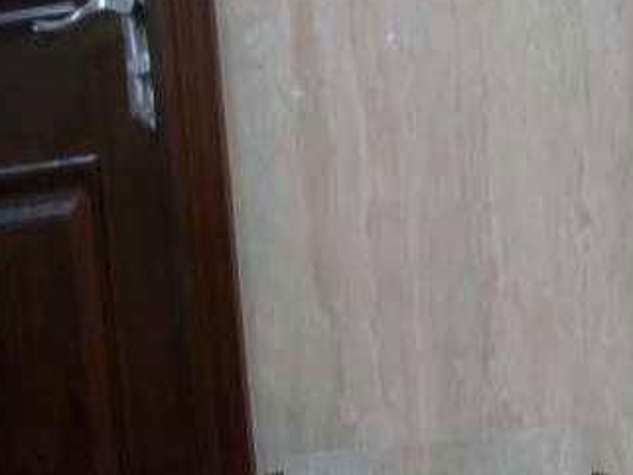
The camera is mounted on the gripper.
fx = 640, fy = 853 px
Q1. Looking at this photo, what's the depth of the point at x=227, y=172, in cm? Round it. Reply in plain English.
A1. The estimated depth of the point at x=227, y=172 from the camera is 67 centimetres.

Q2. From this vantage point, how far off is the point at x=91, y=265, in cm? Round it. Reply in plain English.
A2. The z-distance from the camera to the point at x=91, y=265 is 82 centimetres.

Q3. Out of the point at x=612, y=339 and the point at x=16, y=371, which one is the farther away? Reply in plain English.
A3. Of the pair the point at x=612, y=339 and the point at x=16, y=371, the one farther out is the point at x=16, y=371.

